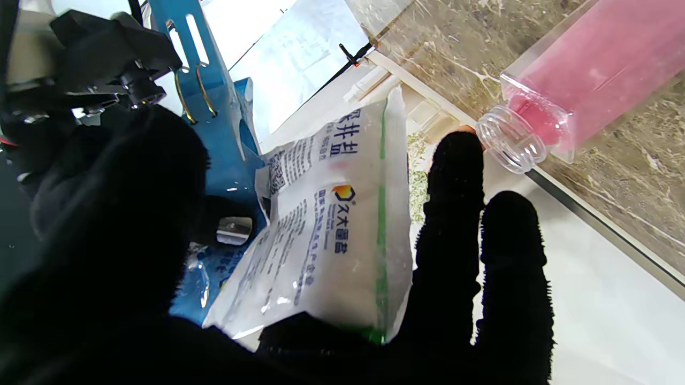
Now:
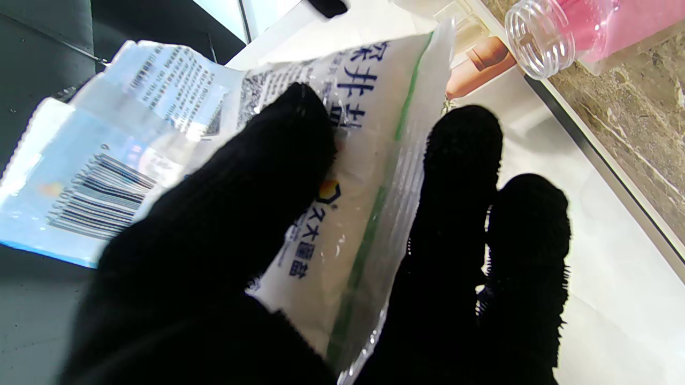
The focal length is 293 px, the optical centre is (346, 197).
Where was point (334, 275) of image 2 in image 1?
moved
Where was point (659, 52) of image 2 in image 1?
[617, 128]
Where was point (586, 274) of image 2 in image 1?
[626, 345]
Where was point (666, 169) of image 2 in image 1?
[664, 225]
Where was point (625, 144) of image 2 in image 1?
[615, 206]
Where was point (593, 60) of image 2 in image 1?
[564, 151]
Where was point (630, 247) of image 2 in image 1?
[660, 307]
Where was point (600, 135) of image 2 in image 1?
[588, 199]
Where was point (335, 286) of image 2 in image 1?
moved
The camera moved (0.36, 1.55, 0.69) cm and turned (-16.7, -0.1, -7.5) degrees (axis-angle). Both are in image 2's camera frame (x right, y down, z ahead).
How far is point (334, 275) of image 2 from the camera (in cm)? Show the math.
In image 1: it moved, so can't triangulate
Depth ≈ 8.3 cm
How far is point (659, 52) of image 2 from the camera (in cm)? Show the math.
In image 1: (617, 128)
Lens distortion: too large to triangulate
Depth ≈ 25.3 cm
